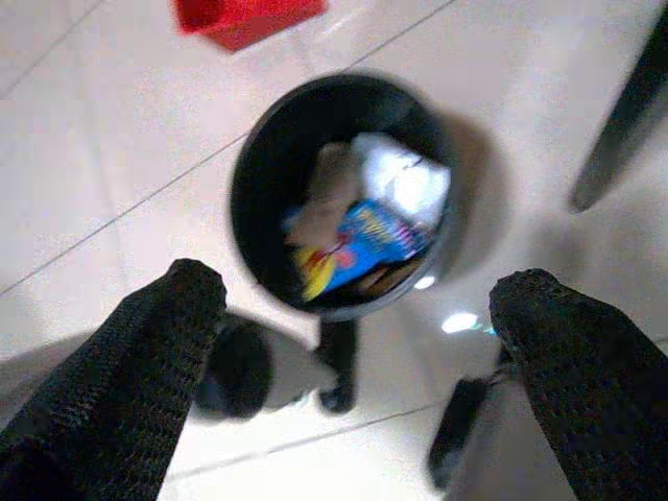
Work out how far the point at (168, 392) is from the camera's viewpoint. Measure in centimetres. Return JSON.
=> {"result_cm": 7.5}
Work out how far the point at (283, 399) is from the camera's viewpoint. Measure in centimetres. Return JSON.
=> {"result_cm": 44.9}
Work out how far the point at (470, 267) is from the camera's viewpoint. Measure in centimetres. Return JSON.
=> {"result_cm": 59.6}
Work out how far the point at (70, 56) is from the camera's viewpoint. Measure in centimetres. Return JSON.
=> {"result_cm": 103.3}
